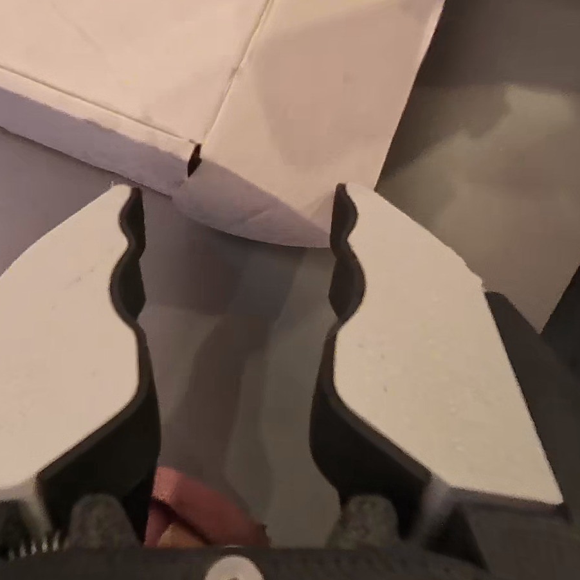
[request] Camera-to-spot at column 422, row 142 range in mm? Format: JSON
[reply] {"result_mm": 191}
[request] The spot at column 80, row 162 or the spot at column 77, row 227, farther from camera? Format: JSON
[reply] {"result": "spot at column 80, row 162"}
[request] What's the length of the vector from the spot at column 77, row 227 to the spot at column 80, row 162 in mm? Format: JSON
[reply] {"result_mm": 81}
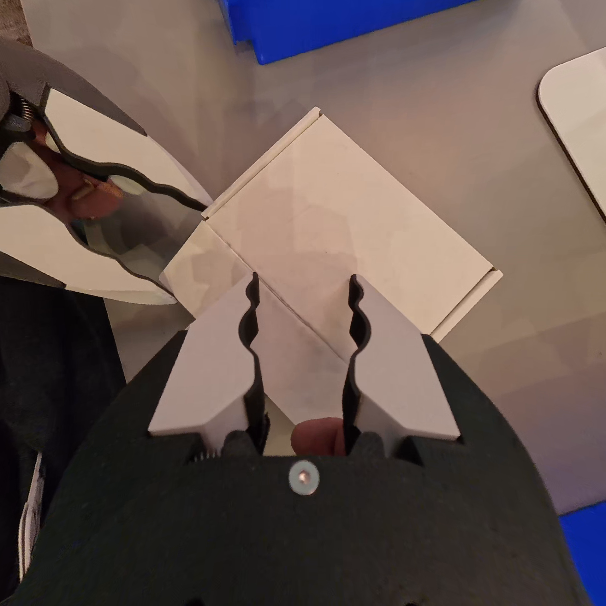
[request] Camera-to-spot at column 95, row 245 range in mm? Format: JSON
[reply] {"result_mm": 211}
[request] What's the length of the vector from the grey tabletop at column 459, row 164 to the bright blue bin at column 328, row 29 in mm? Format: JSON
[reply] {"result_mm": 160}
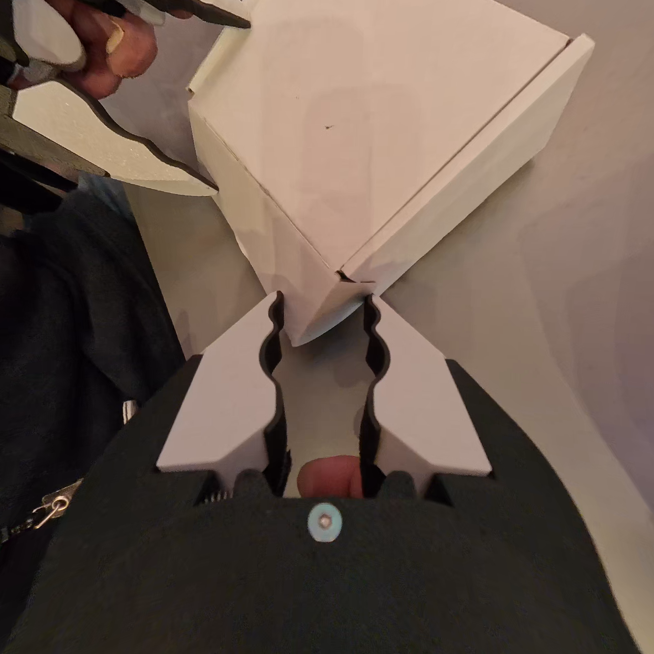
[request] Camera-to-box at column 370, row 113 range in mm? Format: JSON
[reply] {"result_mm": 117}
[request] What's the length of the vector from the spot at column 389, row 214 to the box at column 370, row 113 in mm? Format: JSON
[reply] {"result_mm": 44}
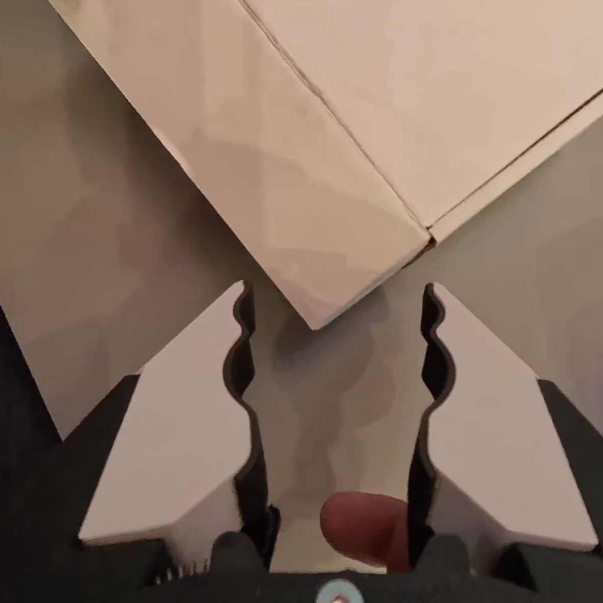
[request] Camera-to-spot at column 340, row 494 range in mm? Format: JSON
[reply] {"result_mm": 124}
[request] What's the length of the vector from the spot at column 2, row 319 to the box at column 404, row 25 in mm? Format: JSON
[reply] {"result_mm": 193}
